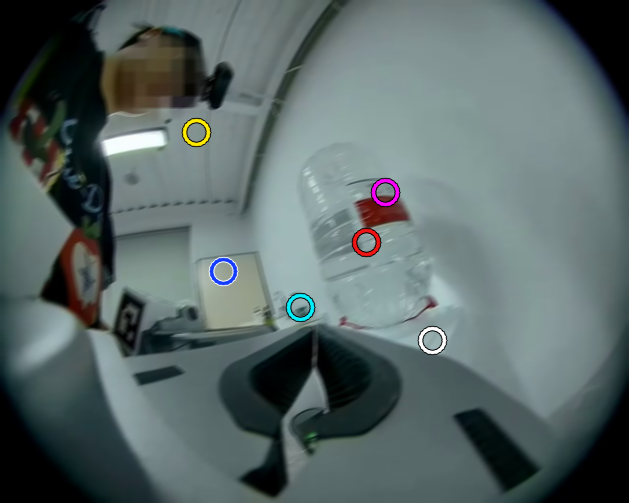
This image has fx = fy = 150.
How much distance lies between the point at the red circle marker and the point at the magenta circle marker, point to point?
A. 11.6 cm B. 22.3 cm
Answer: A
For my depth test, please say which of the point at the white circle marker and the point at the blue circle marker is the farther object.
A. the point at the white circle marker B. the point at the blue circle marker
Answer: B
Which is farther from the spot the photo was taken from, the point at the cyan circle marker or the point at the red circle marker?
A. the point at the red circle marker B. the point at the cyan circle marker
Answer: B
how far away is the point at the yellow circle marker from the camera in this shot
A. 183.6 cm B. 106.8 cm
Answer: B
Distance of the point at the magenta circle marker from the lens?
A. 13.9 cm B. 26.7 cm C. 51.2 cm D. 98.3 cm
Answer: B
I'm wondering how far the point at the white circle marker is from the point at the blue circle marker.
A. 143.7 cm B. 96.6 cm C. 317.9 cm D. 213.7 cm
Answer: D
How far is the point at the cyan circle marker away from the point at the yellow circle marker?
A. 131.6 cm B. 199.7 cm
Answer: B
